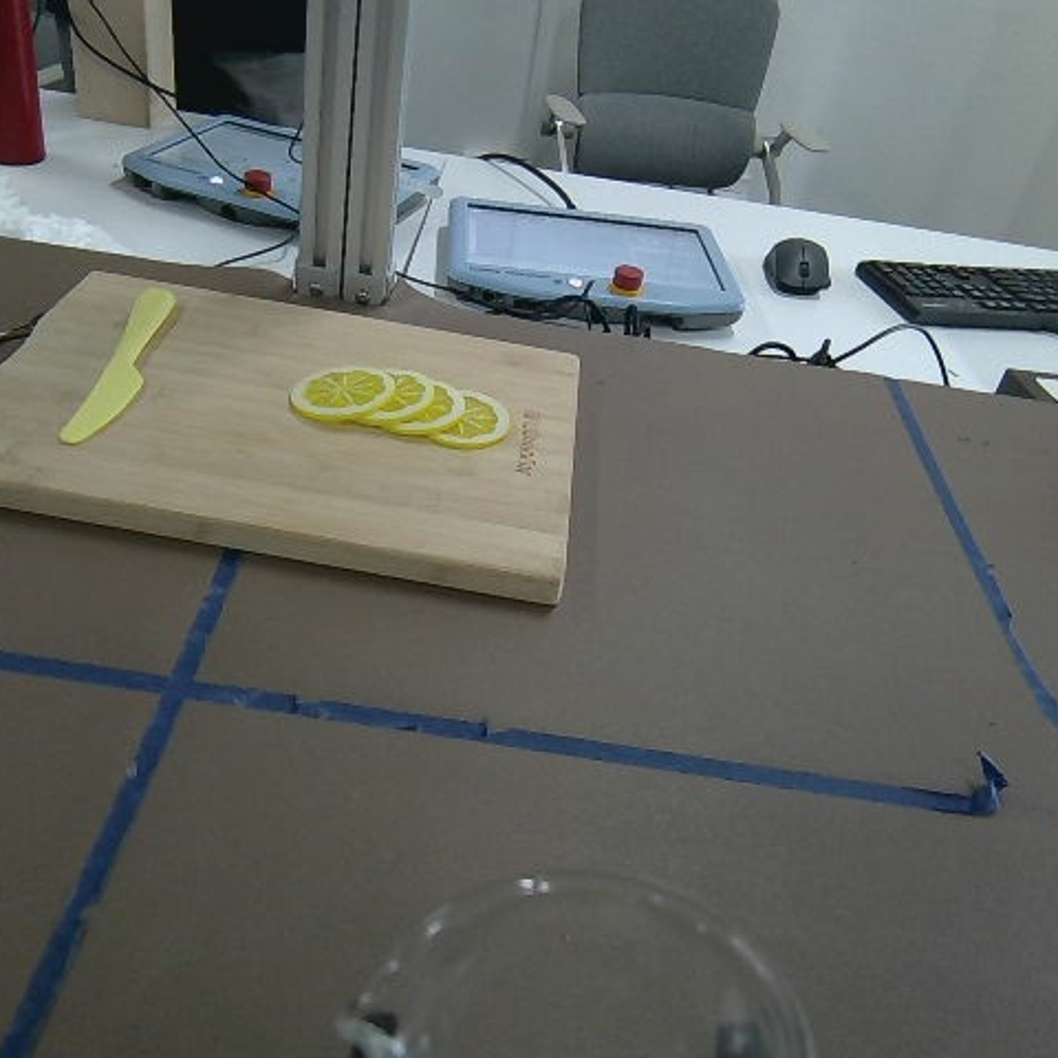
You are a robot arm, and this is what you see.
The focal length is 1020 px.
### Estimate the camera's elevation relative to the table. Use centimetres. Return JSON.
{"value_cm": 32.3}

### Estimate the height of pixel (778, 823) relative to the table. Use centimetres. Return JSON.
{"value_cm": 0.0}

